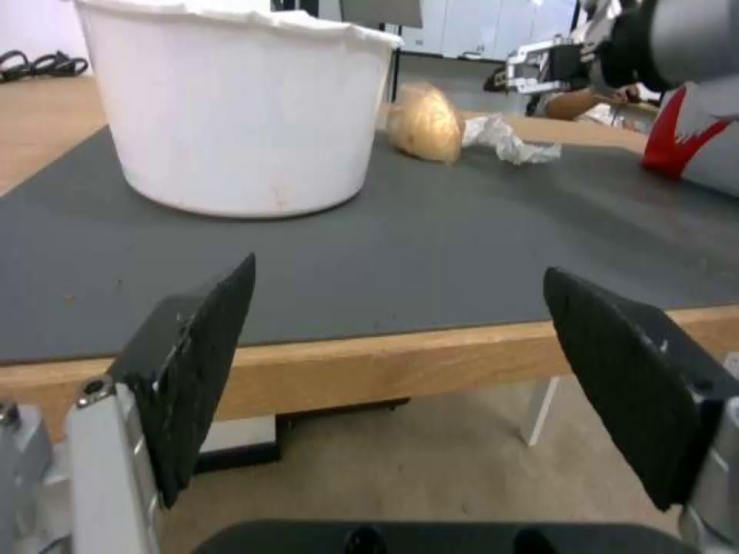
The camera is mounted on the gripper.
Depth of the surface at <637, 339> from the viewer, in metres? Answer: The depth is 0.085 m.
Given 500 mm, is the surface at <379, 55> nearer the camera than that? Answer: yep
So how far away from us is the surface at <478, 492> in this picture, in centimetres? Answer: Somewhere near 110.3 cm.
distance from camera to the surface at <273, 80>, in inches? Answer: Close to 8.4 in.
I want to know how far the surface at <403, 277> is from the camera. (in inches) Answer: The camera is 8.6 in from the surface at <403, 277>.
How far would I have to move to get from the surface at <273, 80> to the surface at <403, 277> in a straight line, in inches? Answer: Estimated: 4.4 in.
